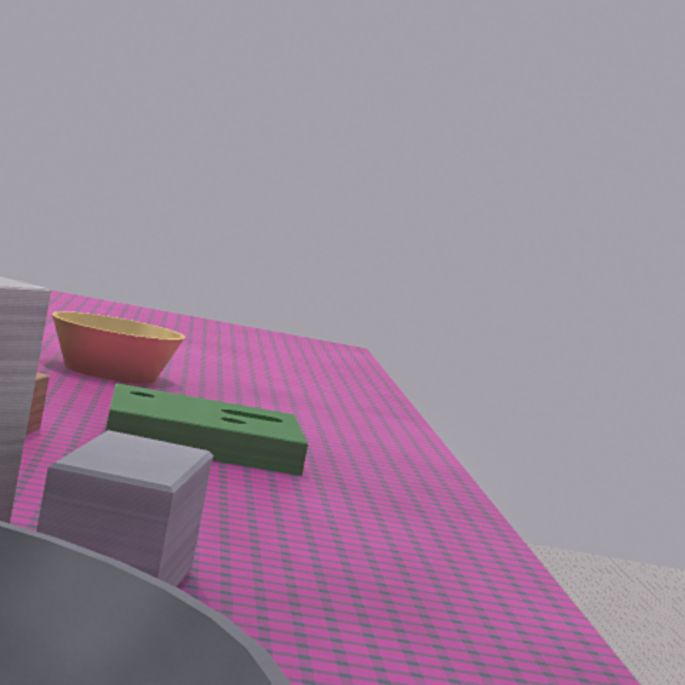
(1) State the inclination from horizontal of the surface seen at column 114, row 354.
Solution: 66°
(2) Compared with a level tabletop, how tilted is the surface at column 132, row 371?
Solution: 65°
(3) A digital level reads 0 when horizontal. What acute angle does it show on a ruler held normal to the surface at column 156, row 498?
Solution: 0°
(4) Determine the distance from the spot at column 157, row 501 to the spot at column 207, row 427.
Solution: 21.9 centimetres
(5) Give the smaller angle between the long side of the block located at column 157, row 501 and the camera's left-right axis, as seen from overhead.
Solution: 85°
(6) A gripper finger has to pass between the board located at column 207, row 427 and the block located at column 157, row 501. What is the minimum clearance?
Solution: 15.7 centimetres
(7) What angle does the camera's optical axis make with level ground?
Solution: 6°
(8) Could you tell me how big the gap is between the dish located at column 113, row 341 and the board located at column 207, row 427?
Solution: 8.2 centimetres
